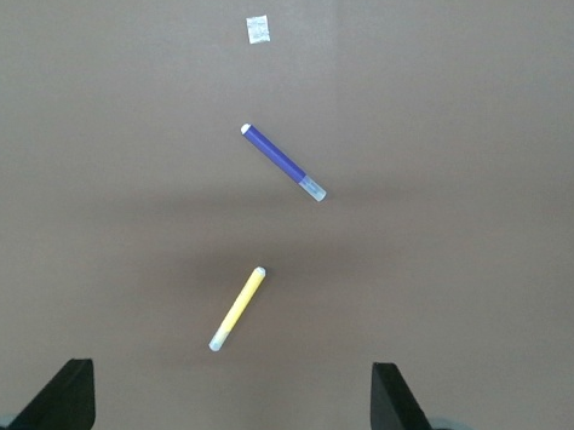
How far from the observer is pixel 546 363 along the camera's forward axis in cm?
66.8

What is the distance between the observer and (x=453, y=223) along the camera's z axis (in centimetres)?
60.4

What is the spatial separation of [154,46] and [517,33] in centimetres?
42.1

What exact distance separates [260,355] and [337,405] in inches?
5.28

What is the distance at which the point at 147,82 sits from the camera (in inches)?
21.39

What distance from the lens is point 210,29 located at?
52.9 cm

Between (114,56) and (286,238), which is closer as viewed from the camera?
(114,56)

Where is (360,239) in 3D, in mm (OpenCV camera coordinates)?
(93, 30, 607)

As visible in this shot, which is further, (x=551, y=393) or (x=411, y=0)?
(x=551, y=393)

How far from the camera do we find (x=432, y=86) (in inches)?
21.88

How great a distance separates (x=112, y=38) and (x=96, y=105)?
0.082m

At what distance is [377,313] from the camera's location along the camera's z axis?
2.089 ft

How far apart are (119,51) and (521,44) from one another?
46.8 centimetres

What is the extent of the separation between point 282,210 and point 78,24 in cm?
32.7

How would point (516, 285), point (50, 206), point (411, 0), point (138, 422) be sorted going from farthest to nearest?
point (138, 422) > point (516, 285) > point (50, 206) > point (411, 0)

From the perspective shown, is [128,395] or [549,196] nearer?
[549,196]

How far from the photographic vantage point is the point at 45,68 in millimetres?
534

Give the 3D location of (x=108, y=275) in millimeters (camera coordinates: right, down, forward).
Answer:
(-236, 80, 610)

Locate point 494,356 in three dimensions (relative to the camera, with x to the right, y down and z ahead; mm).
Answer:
(284, 193, 662)

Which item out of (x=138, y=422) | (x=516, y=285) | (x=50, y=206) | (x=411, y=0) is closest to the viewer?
(x=411, y=0)

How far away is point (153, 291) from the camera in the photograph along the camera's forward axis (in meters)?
0.618

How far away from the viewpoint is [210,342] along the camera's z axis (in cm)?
64.3

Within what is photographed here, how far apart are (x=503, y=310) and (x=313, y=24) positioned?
0.445 m
